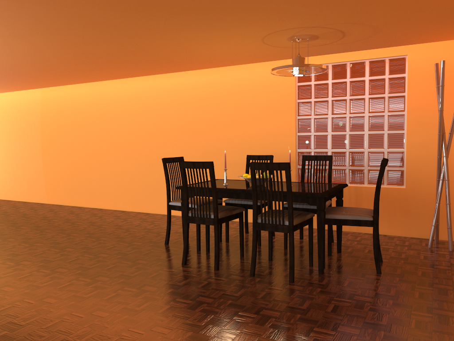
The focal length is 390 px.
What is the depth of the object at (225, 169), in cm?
332.9
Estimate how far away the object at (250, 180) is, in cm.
328.7
